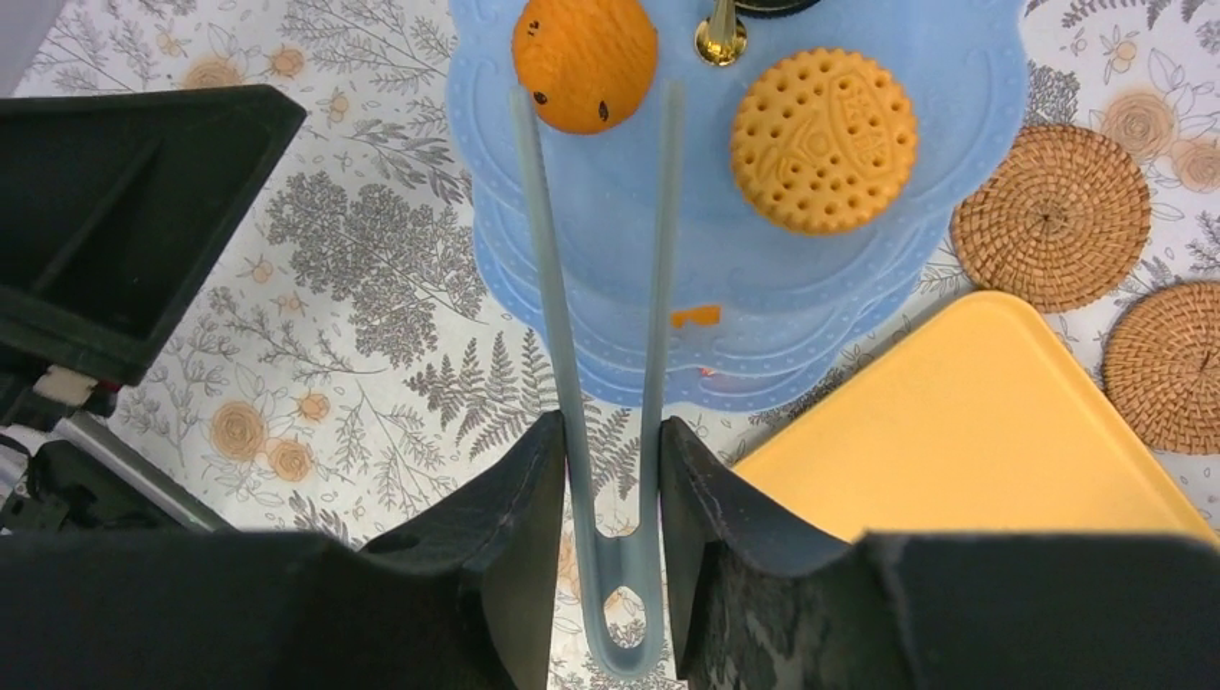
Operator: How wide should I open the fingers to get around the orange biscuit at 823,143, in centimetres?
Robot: 4.7 centimeters
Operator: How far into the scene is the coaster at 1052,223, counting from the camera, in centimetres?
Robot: 35.1 centimeters
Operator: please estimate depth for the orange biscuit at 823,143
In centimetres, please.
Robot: 15.9 centimeters
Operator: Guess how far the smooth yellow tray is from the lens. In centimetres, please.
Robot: 36.1 centimeters
